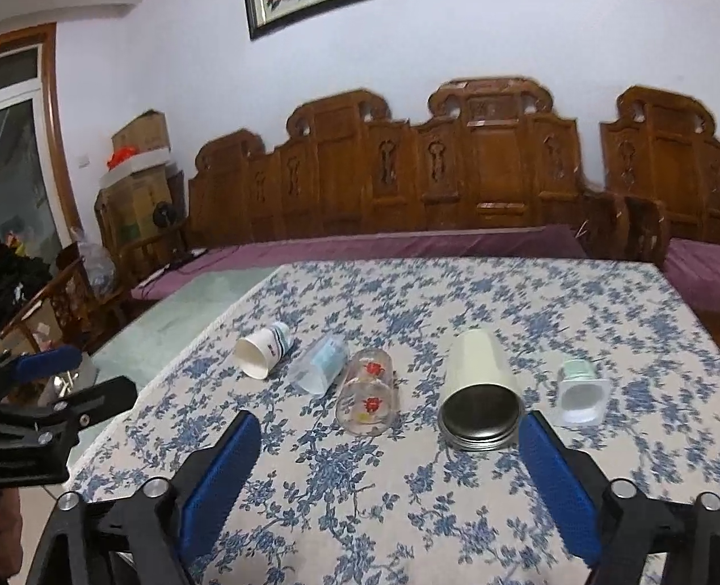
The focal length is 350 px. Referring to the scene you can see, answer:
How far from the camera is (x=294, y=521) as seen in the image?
0.947 ft

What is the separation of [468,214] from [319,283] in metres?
0.822

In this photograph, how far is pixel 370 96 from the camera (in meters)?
1.396

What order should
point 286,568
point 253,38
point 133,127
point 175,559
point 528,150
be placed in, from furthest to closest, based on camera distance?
point 133,127 → point 253,38 → point 528,150 → point 286,568 → point 175,559

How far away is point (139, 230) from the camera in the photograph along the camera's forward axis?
1730 millimetres

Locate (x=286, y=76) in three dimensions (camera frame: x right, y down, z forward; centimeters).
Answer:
(-39.0, -109.8, 150.8)

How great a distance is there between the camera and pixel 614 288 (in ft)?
1.831

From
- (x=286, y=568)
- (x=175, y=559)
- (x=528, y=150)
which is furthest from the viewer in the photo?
(x=528, y=150)

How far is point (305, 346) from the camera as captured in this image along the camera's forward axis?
22.89 inches

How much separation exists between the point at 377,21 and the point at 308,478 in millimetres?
1701

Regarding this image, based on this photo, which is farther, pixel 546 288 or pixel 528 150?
pixel 528 150

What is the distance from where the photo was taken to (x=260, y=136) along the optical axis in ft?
5.589

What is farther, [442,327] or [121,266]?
[121,266]

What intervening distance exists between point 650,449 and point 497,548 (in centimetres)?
20.7

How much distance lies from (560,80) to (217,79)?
1.768 meters

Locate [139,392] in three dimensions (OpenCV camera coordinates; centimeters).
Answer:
(-41.7, 17.5, 54.1)

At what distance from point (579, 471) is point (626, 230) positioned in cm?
86.0

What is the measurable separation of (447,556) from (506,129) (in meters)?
1.431

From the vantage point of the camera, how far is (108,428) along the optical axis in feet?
1.499

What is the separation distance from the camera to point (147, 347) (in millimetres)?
718

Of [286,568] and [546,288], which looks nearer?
[286,568]

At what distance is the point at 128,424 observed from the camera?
1.499ft

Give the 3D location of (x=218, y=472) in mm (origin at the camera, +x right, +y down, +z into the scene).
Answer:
(-40, 49, 82)
